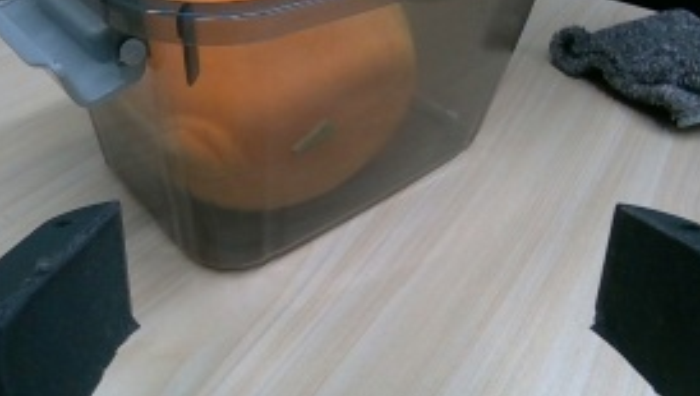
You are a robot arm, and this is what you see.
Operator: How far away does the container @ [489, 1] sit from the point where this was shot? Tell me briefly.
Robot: From the lens, the container @ [489, 1] is about 25.3 centimetres away.
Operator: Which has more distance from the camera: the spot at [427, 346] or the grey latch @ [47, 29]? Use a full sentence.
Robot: Checking the grey latch @ [47, 29] against the spot at [427, 346], the farther from the camera turns out to be the spot at [427, 346].
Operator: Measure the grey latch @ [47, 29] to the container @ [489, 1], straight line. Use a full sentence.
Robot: From the grey latch @ [47, 29] to the container @ [489, 1] it is 18.4 centimetres.
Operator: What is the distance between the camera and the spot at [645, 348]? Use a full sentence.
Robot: The spot at [645, 348] appears at a camera distance of 8.3 centimetres.
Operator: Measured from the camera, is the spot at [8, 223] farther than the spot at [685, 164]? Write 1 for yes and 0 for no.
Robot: 0
